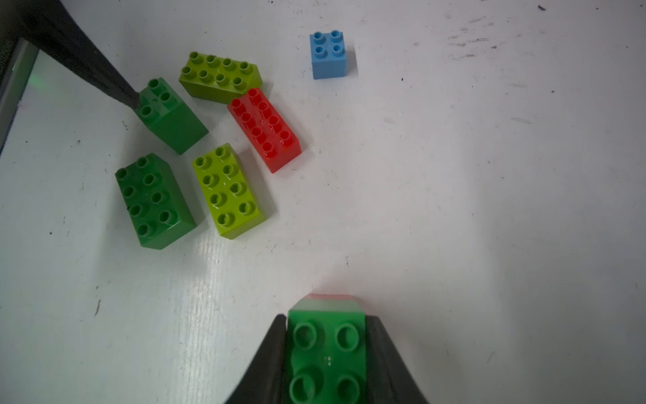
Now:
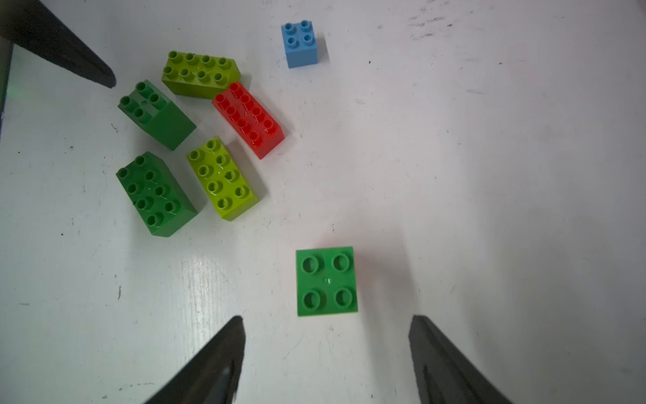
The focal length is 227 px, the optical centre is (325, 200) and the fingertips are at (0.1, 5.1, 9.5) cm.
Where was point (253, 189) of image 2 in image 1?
[260, 206]
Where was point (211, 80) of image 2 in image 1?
[230, 84]
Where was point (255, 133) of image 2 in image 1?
[269, 143]
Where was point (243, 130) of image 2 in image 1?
[257, 139]
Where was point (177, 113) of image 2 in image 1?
[188, 115]
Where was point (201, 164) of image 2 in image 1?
[206, 172]
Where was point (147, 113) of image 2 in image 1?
[155, 111]
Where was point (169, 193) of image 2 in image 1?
[168, 201]
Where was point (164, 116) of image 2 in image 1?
[174, 117]
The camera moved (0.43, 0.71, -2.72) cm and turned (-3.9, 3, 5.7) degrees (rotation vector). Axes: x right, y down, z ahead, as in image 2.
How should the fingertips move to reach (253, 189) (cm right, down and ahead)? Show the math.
Same point in image 1: (260, 206)
Lens distortion: small
Corrected for the turn = (260, 206) rotated by (3.9, -3, -5.7) degrees = (247, 198)
Shift in y = 198 - 189 = 9 px, too small to triangulate
Depth ~ 20.3 cm
Right of the camera = (x - centre x) * depth / focal length = (253 - 325) * 20.3 / 227 = -6.4 cm
Down from the camera = (y - centre y) * depth / focal length = (189 - 200) * 20.3 / 227 = -1.0 cm
From the fingertips = (right, down, depth) - fingertips = (-6.4, -1.0, 20.3) - (0.1, 5.1, 9.5) = (-6.5, -6.1, 10.8) cm
Between the fingers? no
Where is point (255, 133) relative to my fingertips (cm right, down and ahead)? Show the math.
Same point in image 1: (269, 143)
Lens distortion: small
Corrected for the turn = (269, 143) rotated by (3.9, -3, -5.7) degrees = (249, 132)
Shift in x = 249 - 255 = -6 px, too small to triangulate
Depth ~ 20.1 cm
Right of the camera ~ -6.3 cm
Down from the camera ~ -5.6 cm
From the fingertips = (right, down, depth) - fingertips = (-6.3, -5.6, 20.1) - (0.1, 5.1, 9.5) = (-6.4, -10.7, 10.6) cm
Between the fingers? no
